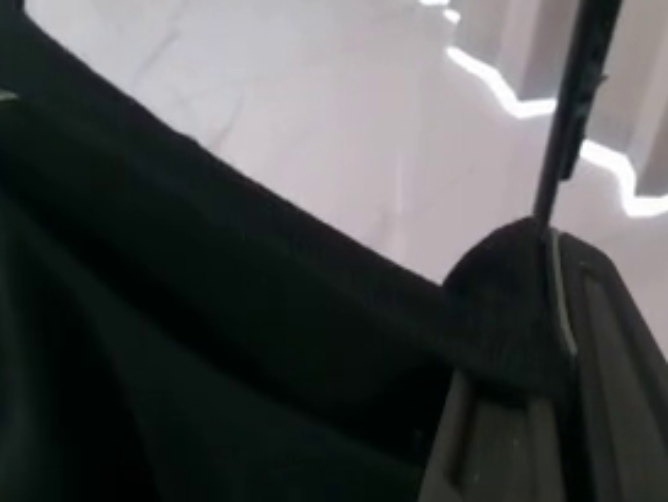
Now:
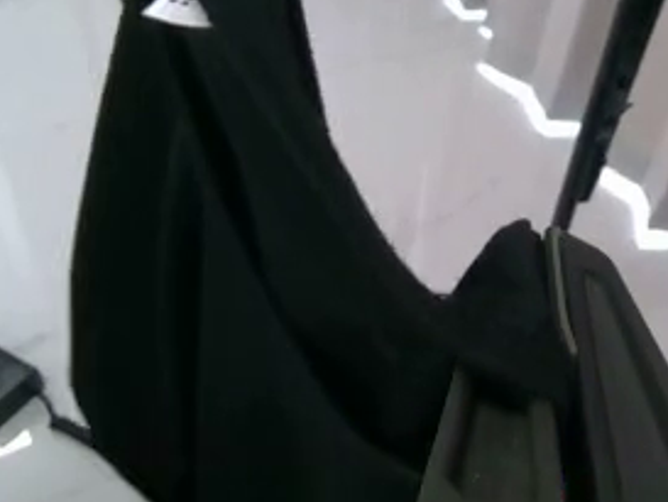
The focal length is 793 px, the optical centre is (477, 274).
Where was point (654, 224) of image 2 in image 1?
[641, 191]
